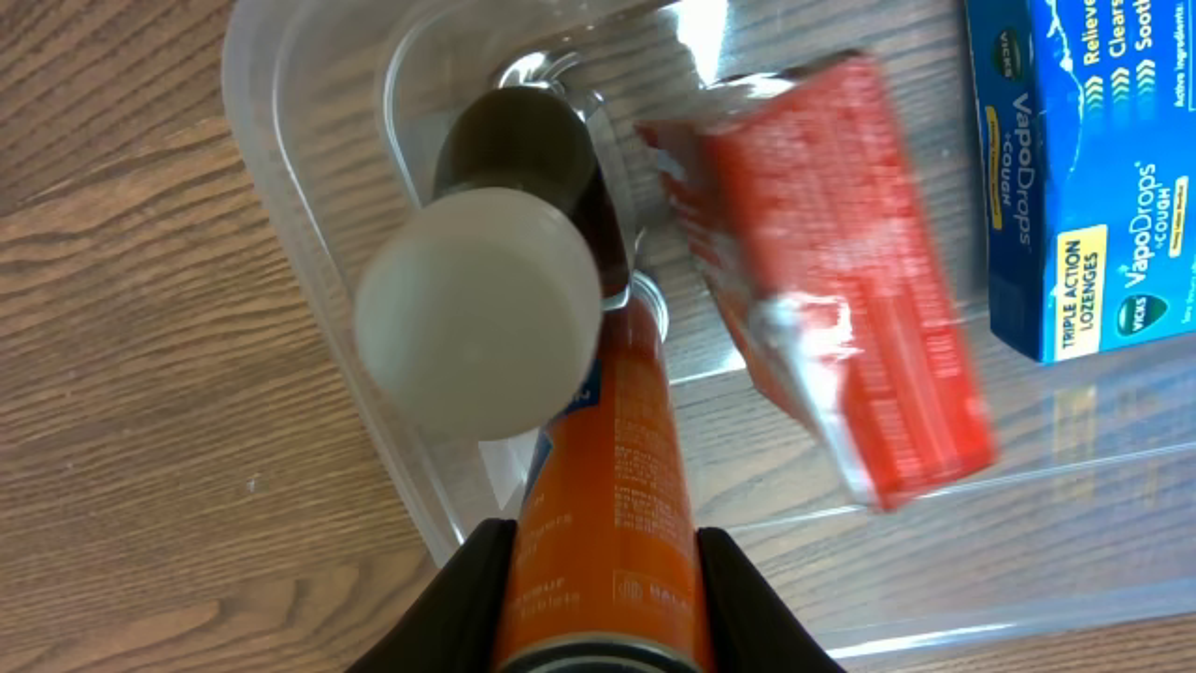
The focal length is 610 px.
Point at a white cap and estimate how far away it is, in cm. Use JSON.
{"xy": [479, 292], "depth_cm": 6.4}
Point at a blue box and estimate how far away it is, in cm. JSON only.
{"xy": [1081, 64], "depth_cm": 12.7}
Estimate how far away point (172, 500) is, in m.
0.234
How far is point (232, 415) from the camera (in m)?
0.217
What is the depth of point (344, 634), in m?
0.260
